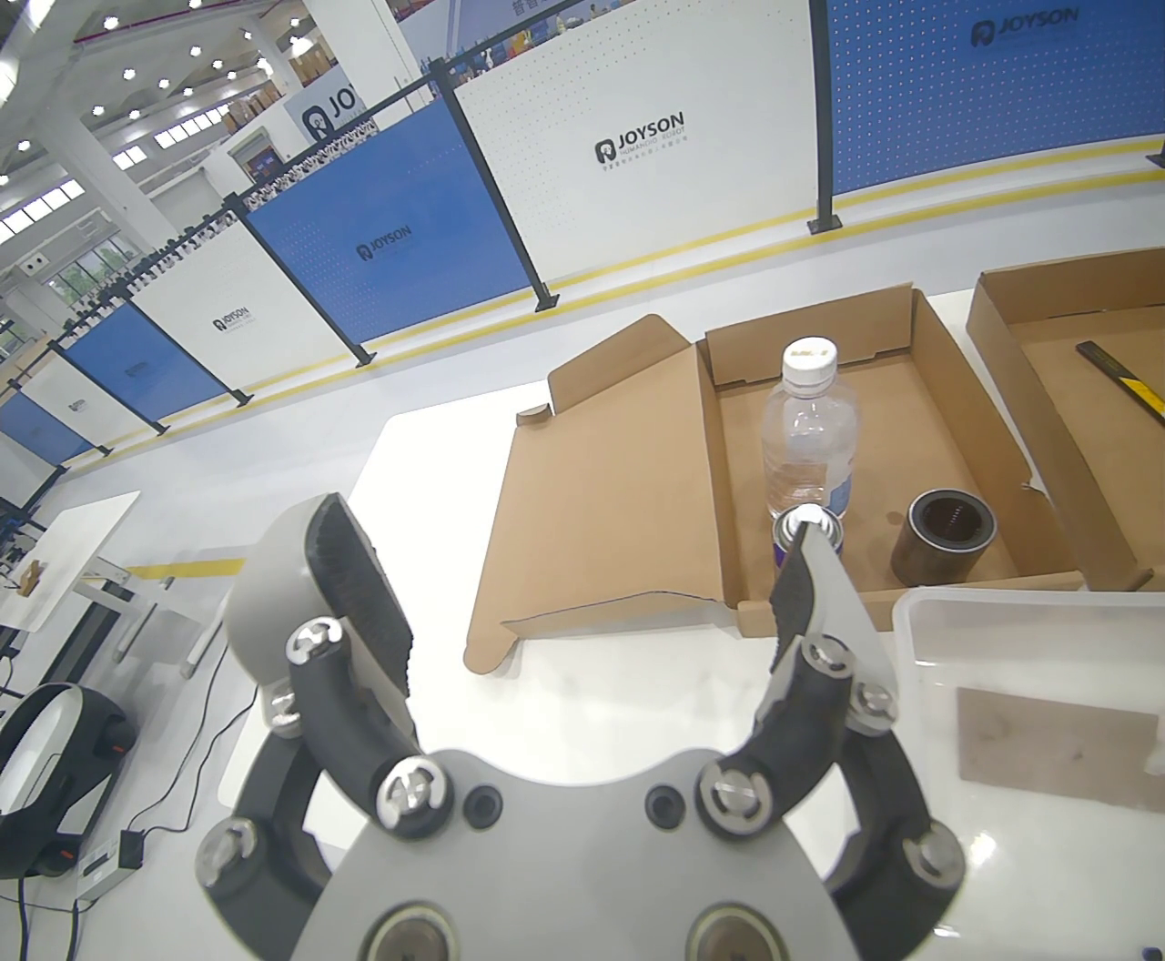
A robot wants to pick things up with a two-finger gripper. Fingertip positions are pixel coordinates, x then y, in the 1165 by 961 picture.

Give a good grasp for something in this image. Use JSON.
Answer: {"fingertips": [[456, 660], [514, 663]]}

